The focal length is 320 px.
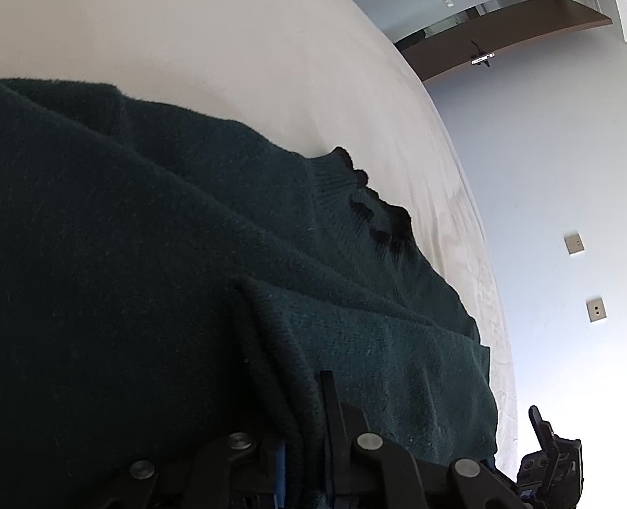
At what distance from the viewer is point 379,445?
77mm

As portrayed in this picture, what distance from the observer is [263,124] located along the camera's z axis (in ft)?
0.595

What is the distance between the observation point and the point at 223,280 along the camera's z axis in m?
0.121

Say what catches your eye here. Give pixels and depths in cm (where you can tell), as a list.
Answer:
- white bed [177, 24]
- dark green knit sweater [69, 269]: 7.8 cm

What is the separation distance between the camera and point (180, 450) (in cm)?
8.5

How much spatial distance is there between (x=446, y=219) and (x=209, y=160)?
1.308 feet

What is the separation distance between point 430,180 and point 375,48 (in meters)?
0.443

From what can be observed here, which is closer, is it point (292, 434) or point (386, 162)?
point (292, 434)

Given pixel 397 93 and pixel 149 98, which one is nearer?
pixel 149 98

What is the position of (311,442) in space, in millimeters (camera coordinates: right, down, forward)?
(0, 54, 82)

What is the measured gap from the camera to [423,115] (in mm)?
701

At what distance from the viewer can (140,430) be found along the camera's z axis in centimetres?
8.1

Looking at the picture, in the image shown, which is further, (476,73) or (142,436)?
(476,73)

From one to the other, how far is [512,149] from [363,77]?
155.1cm

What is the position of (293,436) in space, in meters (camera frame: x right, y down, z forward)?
(-0.006, 0.054, 0.084)

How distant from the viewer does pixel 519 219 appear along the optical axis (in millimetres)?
1386

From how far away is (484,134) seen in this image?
1641 millimetres

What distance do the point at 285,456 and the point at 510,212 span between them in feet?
5.651
